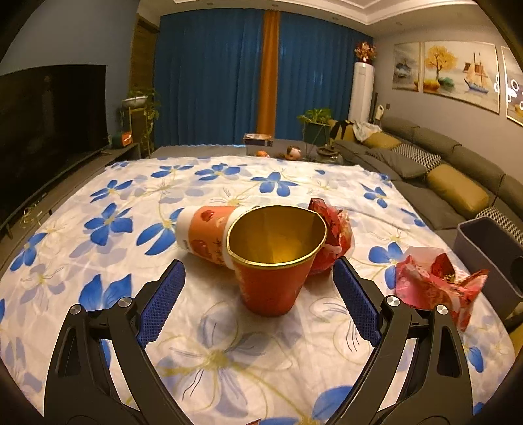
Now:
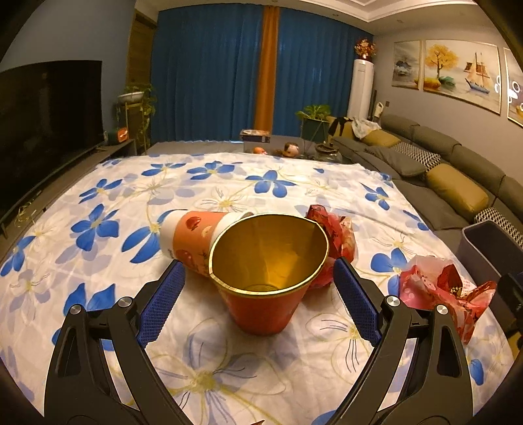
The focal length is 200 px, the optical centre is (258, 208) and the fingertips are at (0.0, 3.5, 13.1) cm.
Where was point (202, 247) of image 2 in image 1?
[216, 236]
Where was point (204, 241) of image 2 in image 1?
[218, 230]
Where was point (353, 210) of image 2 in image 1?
[352, 208]
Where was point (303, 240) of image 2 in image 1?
[305, 228]
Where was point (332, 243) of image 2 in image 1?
[331, 231]
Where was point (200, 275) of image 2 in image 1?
[213, 263]
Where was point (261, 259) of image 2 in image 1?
[268, 247]
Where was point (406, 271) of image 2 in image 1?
[402, 261]
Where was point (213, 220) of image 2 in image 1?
[226, 212]
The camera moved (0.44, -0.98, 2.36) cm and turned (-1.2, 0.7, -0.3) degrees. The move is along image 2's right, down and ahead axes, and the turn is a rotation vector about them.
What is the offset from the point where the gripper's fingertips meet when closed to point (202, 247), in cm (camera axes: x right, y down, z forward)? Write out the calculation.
In image 1: (216, 236)
Lens distortion: too large to triangulate
Estimated depth ≈ 15.1 cm
Right of the camera ≈ -4.5 cm
Down from the camera ≈ 3.2 cm
Offset = (right, down, depth) - fingertips = (-4.5, 3.2, 15.1) - (0.0, 3.5, 13.1) = (-4.5, -0.3, 2.0) cm
Between the fingers? no
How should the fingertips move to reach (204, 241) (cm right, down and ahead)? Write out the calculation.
In image 1: (218, 230)
Lens distortion: small
Without the rotation = (218, 230) rotated by (1.2, -0.7, 0.3) degrees = (215, 226)
Shift in y = 226 - 241 = -15 px
Pixels from centre = 226 - 208 = 18 px
Depth = (focal length · move down - pixels from centre · move ahead) / shift = (200 · (-0.98) - 18 · 2.36) / (-15) = (-196 - 42.48) / (-15) = -238.48 / (-15) = 15.9 cm
Right of the camera ≈ -4.5 cm
Down from the camera ≈ 2.8 cm
Offset = (right, down, depth) - fingertips = (-4.5, 2.8, 15.9) - (0.0, 3.5, 13.1) = (-4.5, -0.7, 2.8) cm
Between the fingers? no
